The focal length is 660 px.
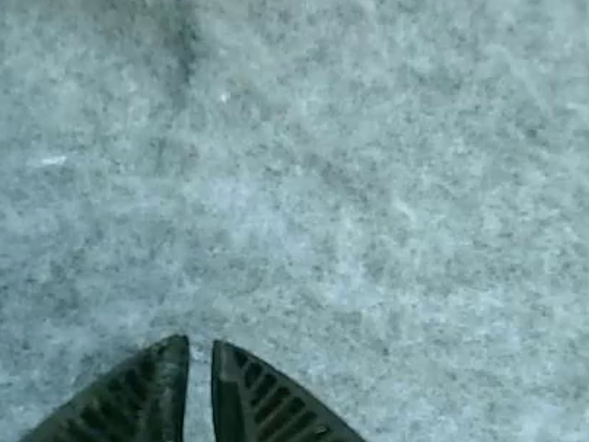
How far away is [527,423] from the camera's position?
0.463ft

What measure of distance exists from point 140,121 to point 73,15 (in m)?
0.027

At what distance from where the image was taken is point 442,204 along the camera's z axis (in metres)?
0.144

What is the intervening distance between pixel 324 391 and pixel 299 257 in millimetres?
28

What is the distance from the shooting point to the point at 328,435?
3.88 inches

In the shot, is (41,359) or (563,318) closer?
(41,359)

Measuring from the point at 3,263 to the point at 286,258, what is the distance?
57 millimetres

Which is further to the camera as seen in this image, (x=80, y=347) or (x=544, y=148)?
(x=544, y=148)

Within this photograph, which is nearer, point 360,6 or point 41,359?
point 41,359

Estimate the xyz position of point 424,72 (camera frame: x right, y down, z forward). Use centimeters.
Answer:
(2.8, -3.3, 14.8)

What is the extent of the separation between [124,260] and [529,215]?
0.286 feet

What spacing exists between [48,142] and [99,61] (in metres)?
0.020

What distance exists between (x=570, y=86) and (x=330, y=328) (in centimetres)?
7.7

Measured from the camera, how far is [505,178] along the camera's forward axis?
0.147 metres

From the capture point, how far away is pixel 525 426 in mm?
141

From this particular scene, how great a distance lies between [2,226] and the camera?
128mm

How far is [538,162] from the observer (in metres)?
0.149

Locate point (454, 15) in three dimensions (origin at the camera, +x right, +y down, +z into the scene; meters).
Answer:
(0.035, -0.046, 0.151)

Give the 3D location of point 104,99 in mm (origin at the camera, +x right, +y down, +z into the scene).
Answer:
(-40, -25, 135)

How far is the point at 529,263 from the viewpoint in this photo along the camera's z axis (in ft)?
0.478

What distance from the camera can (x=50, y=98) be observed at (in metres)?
0.134
